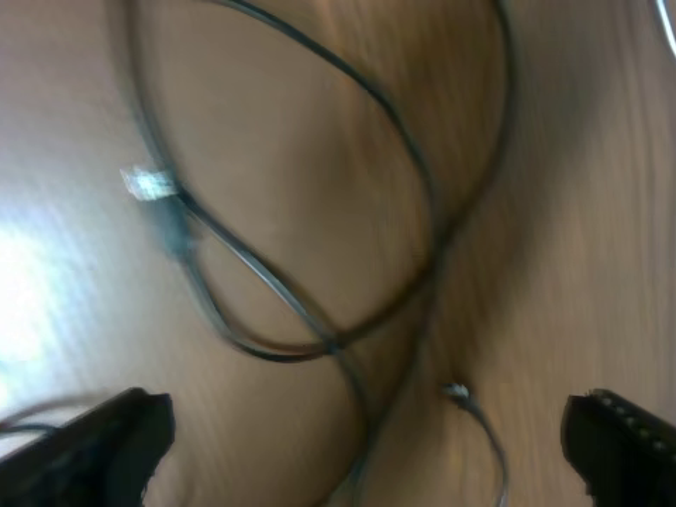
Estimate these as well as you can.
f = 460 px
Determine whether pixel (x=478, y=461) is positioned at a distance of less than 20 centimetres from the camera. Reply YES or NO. NO
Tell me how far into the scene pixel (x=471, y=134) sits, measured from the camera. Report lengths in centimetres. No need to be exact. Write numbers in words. Twenty-seven centimetres
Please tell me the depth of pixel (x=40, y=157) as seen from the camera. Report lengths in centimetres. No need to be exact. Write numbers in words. Twenty-one centimetres
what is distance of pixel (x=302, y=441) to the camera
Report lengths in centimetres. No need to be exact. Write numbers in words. Twenty-eight centimetres
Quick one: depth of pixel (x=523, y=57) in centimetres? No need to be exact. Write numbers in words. Twenty-seven centimetres
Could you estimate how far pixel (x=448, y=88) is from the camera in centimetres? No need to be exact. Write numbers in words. Twenty-six centimetres
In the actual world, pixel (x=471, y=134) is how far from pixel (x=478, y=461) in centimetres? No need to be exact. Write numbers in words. Twenty-three centimetres
